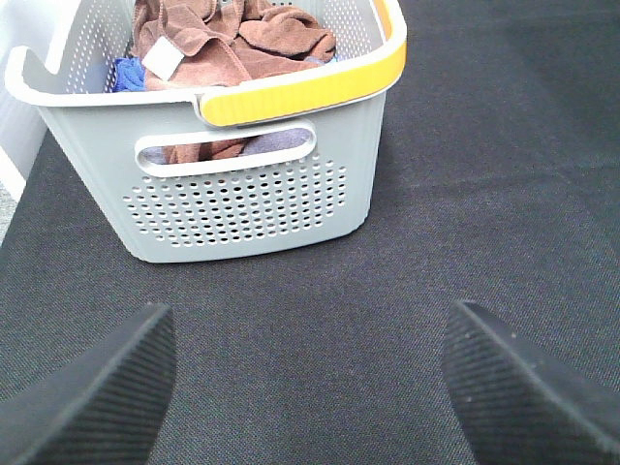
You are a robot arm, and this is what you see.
Prompt: How much reach is still needed along the approach axis to get level with the grey basket near (x=242, y=204)? In centimetres, please. Just the number.
Response: 25.3

Prompt: How far must the arm move sideways so the gripper is aligned with the grey basket near (x=242, y=204)? In centimetres, please. Just the number. Count left as positive.
Response: +4.8

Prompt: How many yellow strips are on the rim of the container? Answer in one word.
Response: One

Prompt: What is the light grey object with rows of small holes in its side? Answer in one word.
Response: Basket

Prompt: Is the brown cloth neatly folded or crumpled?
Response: The brown cloth is crumpled.

